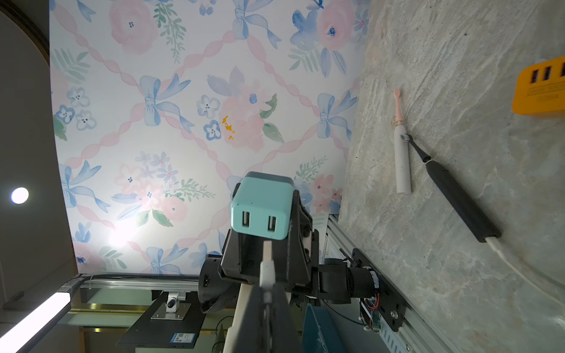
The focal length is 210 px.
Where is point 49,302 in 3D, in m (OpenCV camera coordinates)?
(-0.688, 0.349, 0.575)

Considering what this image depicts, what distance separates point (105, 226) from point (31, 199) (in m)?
1.413

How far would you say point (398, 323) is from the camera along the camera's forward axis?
16.88 inches

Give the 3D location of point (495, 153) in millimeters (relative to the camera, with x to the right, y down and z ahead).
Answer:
(282, -29, 296)

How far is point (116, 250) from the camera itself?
0.709 m

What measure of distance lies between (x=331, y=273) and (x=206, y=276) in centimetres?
29.5

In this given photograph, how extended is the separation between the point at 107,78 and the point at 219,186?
1.494ft

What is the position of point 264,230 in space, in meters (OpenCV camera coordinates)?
(-0.012, 0.032, 0.134)

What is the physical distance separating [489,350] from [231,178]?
2.144 ft

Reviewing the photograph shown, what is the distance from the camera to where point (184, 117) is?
2.175ft

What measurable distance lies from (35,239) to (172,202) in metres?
1.662

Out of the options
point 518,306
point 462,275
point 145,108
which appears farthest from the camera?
point 145,108

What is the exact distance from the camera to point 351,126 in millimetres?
765

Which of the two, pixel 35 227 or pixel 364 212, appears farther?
pixel 35 227

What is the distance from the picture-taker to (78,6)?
0.575m

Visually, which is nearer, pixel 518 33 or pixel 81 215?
pixel 518 33

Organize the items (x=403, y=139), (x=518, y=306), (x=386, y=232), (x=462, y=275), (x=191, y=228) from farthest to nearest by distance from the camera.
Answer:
(x=191, y=228) > (x=386, y=232) > (x=403, y=139) > (x=462, y=275) > (x=518, y=306)

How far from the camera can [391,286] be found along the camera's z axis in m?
0.462

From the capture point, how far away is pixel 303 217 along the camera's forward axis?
0.186 metres

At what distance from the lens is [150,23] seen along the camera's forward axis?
2.013ft

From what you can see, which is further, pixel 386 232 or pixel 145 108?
pixel 145 108

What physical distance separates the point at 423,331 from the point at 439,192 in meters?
0.228

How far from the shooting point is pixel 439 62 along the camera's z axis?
0.390m
